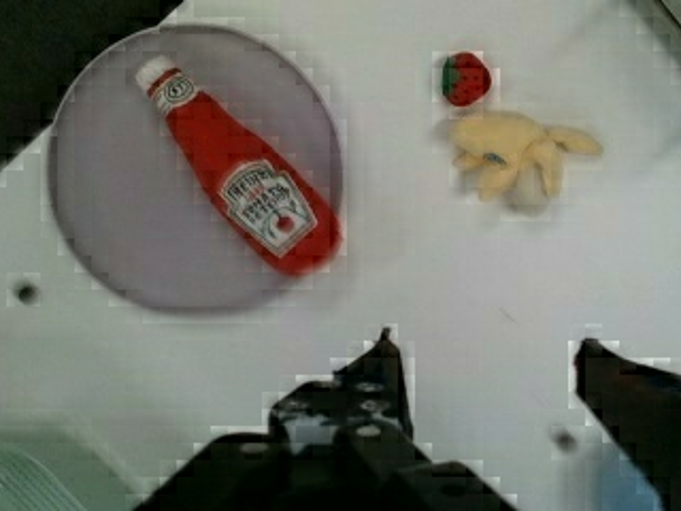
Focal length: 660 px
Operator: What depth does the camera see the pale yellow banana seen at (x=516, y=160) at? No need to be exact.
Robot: I'd say 53 cm.
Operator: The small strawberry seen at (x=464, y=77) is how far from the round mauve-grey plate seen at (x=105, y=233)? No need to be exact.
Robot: ~32 cm
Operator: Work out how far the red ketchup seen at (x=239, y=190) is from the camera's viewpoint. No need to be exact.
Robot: It's about 49 cm away.
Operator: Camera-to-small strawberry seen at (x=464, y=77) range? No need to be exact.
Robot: 54 cm from the camera.
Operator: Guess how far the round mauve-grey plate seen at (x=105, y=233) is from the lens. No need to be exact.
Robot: 55 cm, roughly.
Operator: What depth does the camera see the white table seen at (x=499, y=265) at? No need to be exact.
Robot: 56 cm or so.
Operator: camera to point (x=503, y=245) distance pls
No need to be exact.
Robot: Roughly 56 cm from the viewpoint.
